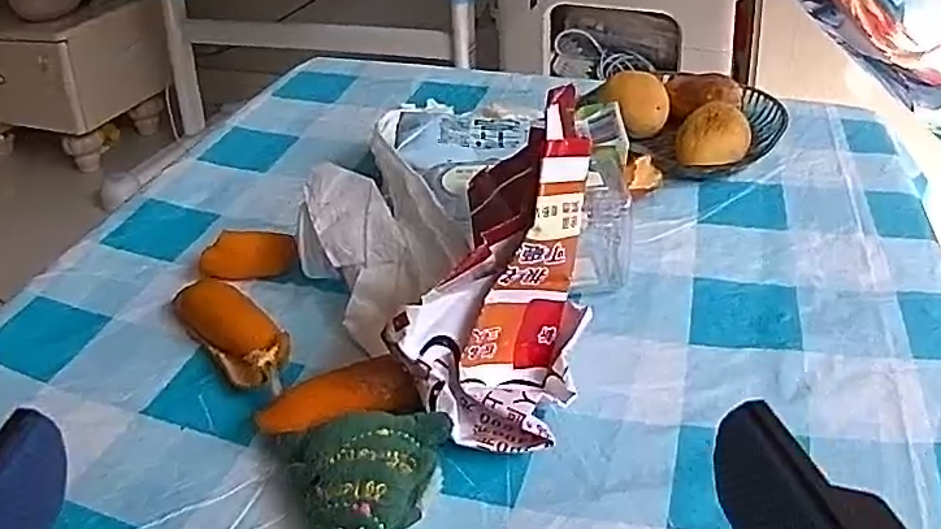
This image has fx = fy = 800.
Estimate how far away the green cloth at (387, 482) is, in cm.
28.0
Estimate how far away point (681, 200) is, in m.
0.462
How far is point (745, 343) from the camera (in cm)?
33.9
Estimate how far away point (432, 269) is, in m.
0.359
